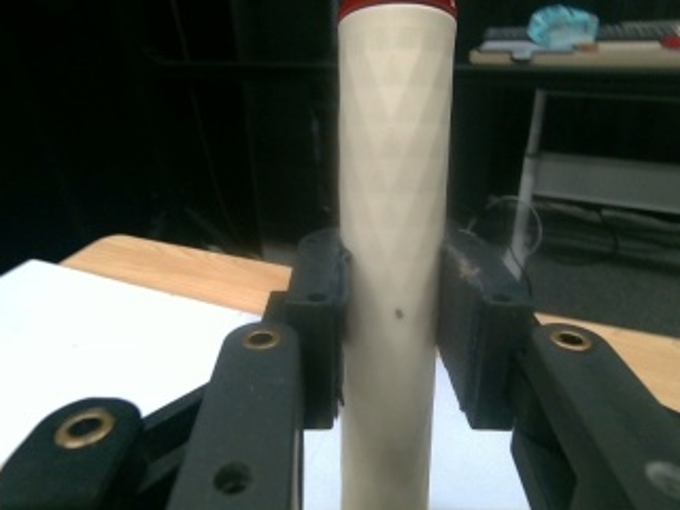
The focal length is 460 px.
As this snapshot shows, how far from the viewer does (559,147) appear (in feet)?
4.814

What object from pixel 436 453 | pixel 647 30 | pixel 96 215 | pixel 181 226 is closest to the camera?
pixel 436 453

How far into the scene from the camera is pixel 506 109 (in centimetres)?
148.8

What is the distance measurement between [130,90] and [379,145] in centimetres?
141.7

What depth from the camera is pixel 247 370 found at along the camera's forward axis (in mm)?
65

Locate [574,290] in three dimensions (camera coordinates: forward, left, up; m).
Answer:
(1.524, -0.787, -0.117)

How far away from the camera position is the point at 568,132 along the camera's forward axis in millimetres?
1435

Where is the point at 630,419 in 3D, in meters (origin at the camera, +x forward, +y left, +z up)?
(0.054, -0.035, -0.020)

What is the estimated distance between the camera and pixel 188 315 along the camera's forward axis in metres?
0.405

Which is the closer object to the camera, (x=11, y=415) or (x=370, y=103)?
(x=370, y=103)

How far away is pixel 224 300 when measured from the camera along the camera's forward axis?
44.1 cm

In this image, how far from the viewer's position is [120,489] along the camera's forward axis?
0.176 ft

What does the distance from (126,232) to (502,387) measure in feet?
5.106

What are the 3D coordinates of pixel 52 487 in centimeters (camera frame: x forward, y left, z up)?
(5.0, 3.1, -2.5)

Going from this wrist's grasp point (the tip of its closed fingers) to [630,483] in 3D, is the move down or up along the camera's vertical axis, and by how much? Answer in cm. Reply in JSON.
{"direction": "down", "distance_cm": 1.7}

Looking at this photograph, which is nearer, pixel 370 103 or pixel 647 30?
pixel 370 103

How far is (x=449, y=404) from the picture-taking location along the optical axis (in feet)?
0.990

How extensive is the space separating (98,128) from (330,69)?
0.714m

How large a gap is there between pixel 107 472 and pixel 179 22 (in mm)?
1419

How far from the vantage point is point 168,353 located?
1.197ft

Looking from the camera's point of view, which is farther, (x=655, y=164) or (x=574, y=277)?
(x=574, y=277)

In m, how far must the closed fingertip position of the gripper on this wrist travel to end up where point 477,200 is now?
1.703

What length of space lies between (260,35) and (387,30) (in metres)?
1.420

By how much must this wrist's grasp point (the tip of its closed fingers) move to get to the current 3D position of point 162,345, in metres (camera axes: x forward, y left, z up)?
(0.261, 0.154, -0.066)

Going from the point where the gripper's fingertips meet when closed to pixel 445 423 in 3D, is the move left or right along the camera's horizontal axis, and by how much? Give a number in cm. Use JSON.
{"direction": "right", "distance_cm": 5.5}

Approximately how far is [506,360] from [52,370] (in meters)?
0.382

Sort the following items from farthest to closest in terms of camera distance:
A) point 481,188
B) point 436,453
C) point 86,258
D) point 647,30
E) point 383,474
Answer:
point 481,188
point 647,30
point 86,258
point 436,453
point 383,474
